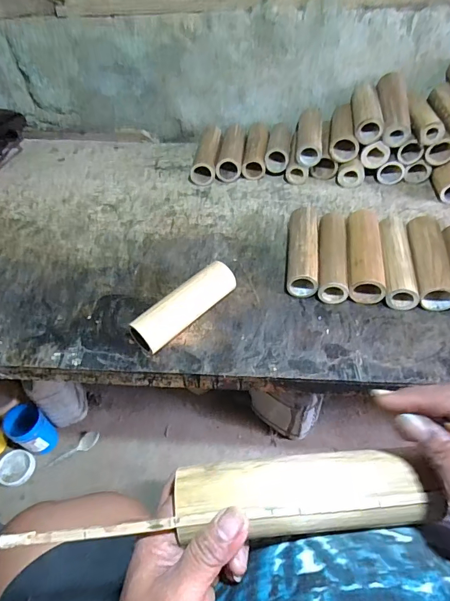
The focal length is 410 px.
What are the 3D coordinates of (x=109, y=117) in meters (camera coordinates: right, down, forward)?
(-0.293, -0.463, 1.029)

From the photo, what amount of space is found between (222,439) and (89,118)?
0.897 meters

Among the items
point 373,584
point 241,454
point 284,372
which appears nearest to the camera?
point 373,584

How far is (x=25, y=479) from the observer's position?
103.2cm

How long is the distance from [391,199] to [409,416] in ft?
2.278

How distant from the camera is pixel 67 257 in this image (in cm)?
76.0

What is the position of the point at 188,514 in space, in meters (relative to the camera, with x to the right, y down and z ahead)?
(-0.023, 0.138, 0.261)

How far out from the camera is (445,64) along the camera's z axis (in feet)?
2.873

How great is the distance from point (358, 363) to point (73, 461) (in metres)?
0.820

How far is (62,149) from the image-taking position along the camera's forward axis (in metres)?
1.029

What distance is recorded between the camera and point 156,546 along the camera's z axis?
26.5 cm

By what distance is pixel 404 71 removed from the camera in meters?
0.880

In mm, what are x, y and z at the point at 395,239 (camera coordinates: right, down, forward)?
(293, -105, 697)

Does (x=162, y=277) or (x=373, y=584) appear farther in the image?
(x=162, y=277)

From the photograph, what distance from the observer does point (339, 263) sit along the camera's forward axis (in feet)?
2.159

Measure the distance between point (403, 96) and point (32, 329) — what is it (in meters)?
0.843

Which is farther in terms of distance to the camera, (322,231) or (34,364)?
(322,231)

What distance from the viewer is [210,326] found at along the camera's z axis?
0.644m

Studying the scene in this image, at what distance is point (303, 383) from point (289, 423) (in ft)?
1.459

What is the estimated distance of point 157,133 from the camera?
3.414 ft

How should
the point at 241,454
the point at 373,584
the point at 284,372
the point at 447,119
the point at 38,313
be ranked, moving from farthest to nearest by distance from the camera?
the point at 241,454 > the point at 447,119 > the point at 38,313 > the point at 284,372 > the point at 373,584

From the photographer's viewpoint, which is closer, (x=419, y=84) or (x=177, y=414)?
(x=419, y=84)

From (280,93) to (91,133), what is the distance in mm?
495
